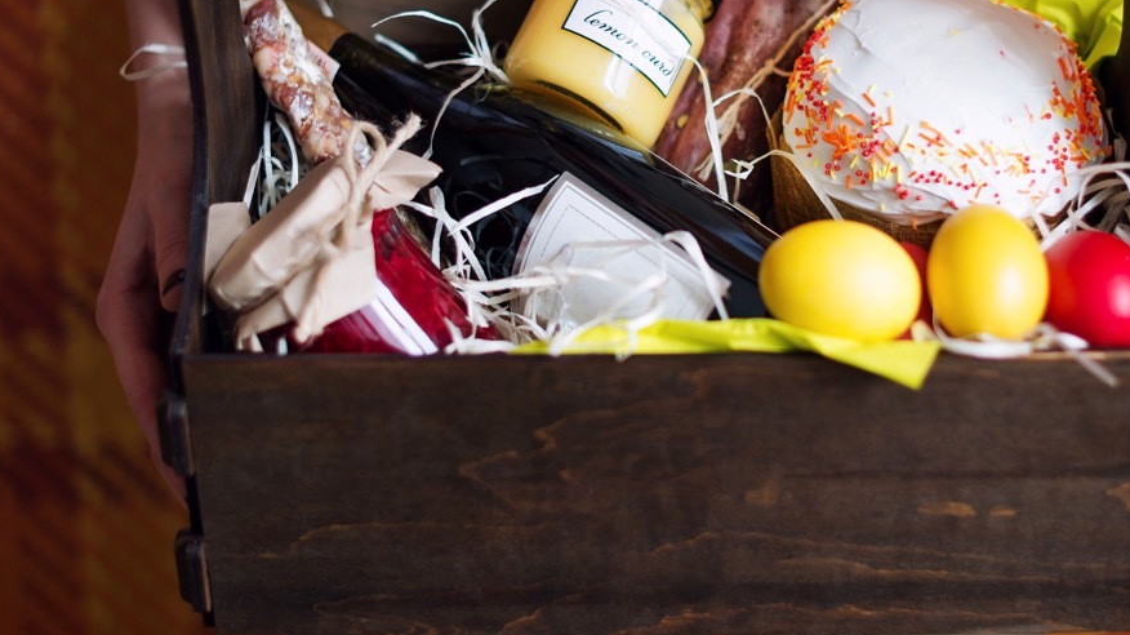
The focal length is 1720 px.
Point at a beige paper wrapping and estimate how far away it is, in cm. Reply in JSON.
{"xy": [316, 240], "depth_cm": 57.6}
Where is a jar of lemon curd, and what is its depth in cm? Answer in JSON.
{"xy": [615, 26], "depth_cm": 67.5}
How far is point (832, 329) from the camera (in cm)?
55.9
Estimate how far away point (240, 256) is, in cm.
57.3
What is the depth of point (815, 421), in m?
0.562
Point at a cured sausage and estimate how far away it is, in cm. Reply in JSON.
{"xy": [774, 12], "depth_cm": 72.8}
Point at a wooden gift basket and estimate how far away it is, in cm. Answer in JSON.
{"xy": [655, 425], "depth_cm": 56.3}
